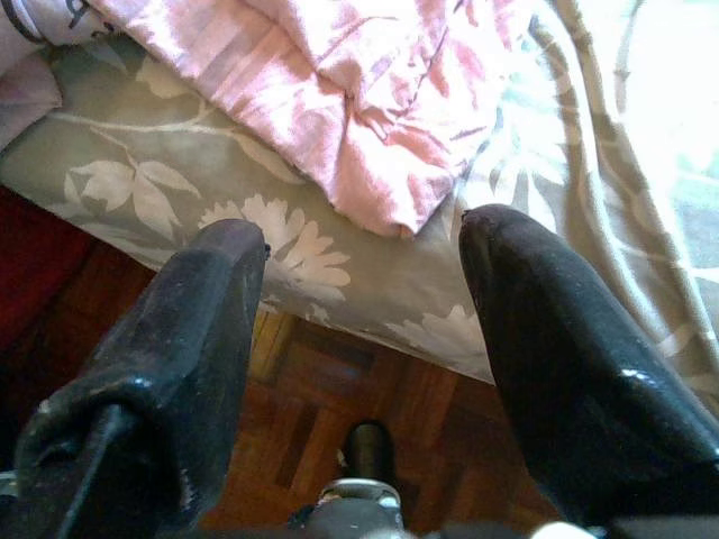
how far is point <407, 240> from point <148, 81> in real life
No need to be exact. Reply in plain English.

Around 19 cm.

Judging by depth only, is point <392, 451> nearer to the viewer than point <412, 206>?

no

Of the two, point <58, 100> and point <566, 254>, which one is farther back? Reply in plain English.

It would be point <58, 100>.

Length of the straight line joining point <412, 206> and point <58, 100>? No need to be exact. Reply in plain English.

Roughly 23 cm.

Depth estimate for point <707, 45>, please. No need to be exact. Reply in plain English.

Estimated at 29 cm.

Please tell me the depth of point <148, 81> as seen from the camera. No need to be exact. Reply in plain English.

Looks like 28 cm.

